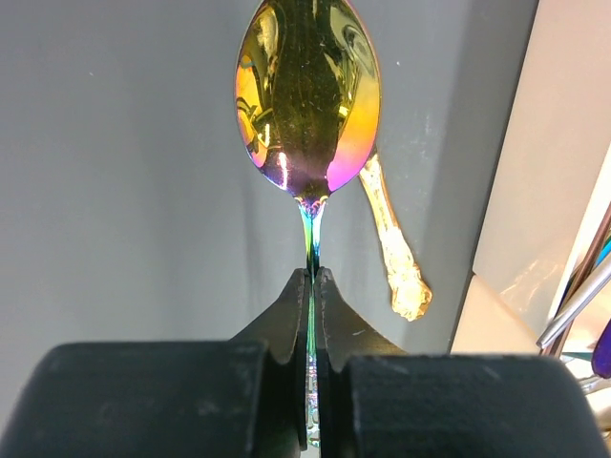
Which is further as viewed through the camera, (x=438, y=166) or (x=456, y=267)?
(x=456, y=267)

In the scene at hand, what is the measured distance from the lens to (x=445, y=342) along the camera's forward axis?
9.98 inches

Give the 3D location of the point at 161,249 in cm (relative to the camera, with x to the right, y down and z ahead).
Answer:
(-8.5, 1.1, 21.2)

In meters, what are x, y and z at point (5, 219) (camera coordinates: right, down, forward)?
(-0.165, -0.005, 0.200)

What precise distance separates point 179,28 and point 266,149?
100 millimetres

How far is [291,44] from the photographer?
0.102 m

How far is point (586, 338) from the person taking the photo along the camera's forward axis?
255 mm

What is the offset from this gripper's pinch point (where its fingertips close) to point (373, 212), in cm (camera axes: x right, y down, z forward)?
(3.5, -2.9, 6.4)

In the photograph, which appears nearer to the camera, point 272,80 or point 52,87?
point 272,80

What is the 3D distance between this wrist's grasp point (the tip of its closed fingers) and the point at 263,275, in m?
0.080

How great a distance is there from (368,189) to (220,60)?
100 millimetres

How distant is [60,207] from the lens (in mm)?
199

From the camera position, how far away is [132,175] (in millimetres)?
195

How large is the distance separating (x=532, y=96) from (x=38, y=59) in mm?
236

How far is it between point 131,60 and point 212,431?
191 mm

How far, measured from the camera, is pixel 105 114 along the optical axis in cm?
18.3

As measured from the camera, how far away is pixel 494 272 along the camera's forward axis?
0.687ft

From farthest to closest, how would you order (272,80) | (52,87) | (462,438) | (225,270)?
(225,270) > (52,87) > (272,80) > (462,438)

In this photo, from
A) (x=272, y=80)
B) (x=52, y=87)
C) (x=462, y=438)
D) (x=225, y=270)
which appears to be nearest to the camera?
(x=462, y=438)

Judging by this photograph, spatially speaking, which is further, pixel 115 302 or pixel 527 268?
pixel 115 302

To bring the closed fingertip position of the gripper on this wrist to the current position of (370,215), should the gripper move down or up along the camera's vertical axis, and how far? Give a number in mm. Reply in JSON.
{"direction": "up", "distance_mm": 27}

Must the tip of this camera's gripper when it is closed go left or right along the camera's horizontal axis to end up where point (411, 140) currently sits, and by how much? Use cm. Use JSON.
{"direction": "right", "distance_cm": 5.3}

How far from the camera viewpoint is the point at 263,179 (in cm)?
20.2

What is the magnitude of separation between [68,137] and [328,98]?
15.0cm

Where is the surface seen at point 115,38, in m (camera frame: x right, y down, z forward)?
(-0.091, -0.089, 0.171)

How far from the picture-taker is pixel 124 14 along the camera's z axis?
0.551ft

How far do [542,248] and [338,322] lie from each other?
13.0 cm
